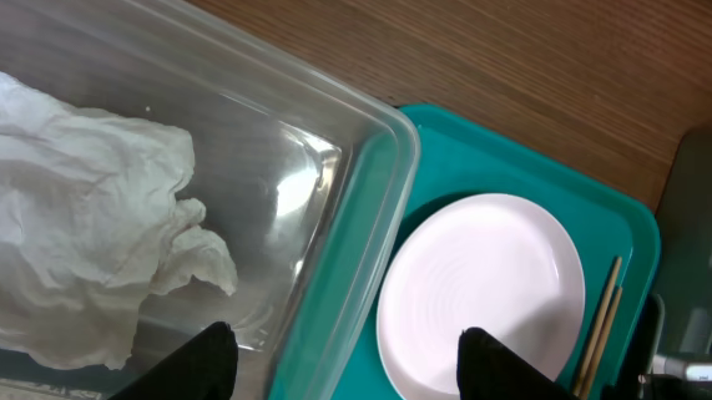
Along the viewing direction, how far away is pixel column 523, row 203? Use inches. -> 12.7
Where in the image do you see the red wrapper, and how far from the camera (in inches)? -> Not visible
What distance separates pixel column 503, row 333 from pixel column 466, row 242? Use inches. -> 3.6
